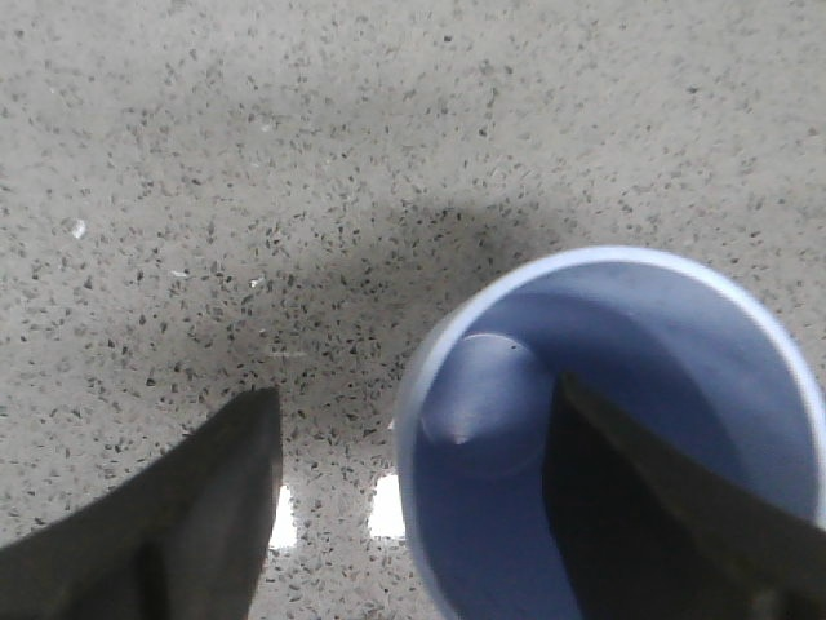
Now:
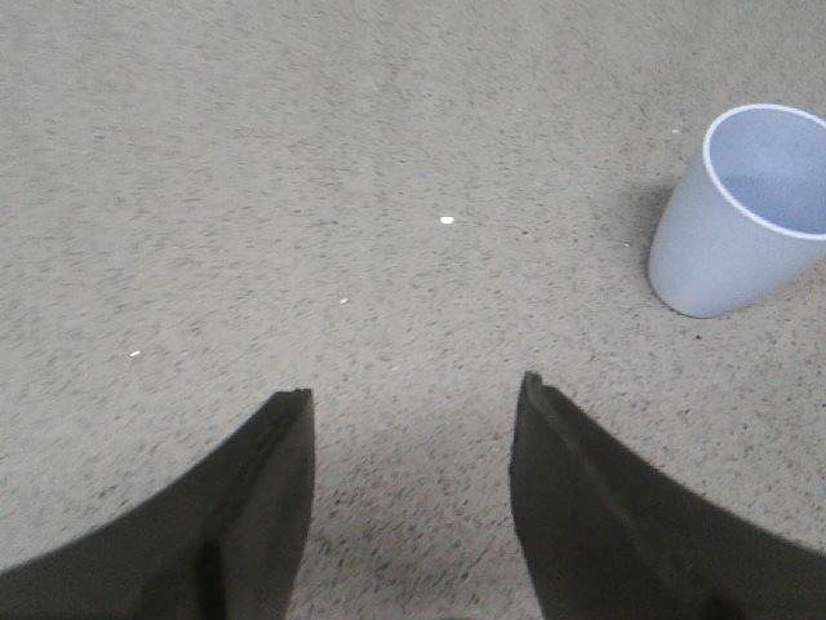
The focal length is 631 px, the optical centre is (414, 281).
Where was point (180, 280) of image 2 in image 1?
[249, 147]
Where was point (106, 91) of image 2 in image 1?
out of view
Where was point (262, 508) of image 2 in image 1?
on the gripper
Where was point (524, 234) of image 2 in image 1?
[813, 138]
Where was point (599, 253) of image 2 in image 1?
out of view
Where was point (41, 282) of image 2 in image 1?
[13, 116]
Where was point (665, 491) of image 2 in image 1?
on the gripper
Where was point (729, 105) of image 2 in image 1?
out of view
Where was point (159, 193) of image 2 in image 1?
out of view
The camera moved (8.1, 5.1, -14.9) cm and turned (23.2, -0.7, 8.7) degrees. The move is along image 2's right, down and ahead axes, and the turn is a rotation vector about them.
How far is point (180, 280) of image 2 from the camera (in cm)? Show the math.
Match in image 1: (249, 147)
Lens distortion: small
Without the rotation = (249, 147) rotated by (-23.2, 0.7, -8.7) degrees = (258, 431)
Shift in y = 431 - 280 = 151 px
Pixels from centre = 431 - 281 = 150 px
Depth = (focal length * move down - pixels from centre * move ahead) / shift = (631 * 5.1 - 150 * (-14.9)) / 151 = (3218.1 - (-2235)) / 151 = 5453.1 / 151 = 36.1 cm
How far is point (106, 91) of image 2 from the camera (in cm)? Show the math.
Match in image 1: out of view, so can't triangulate
Depth ~ 42.9 cm
